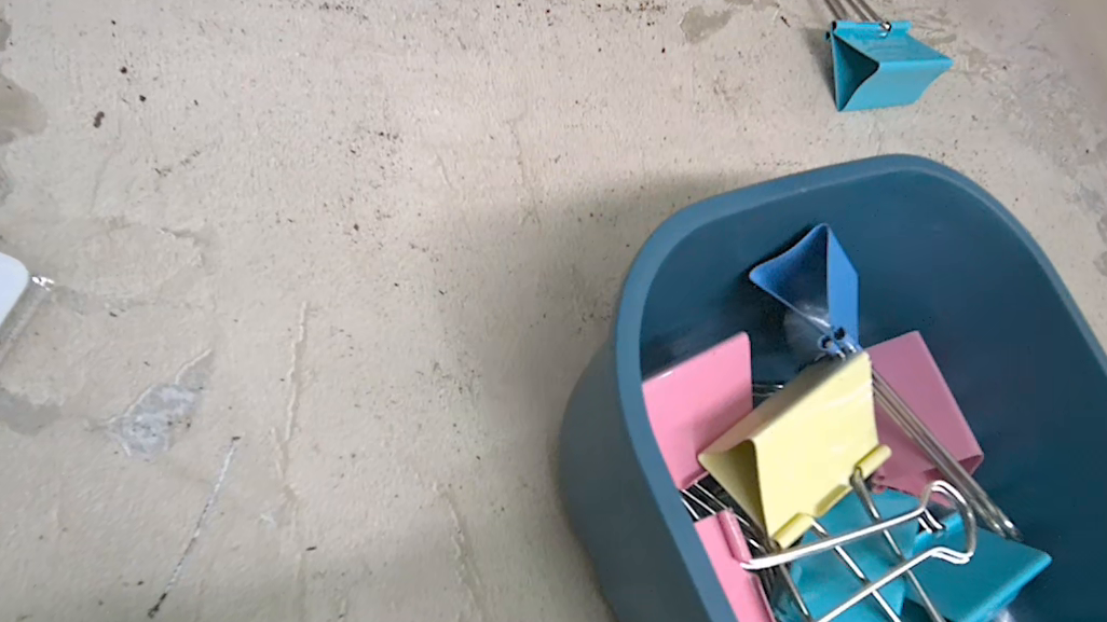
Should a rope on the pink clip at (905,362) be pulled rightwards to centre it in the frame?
no
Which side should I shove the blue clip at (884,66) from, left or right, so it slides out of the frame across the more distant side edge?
right
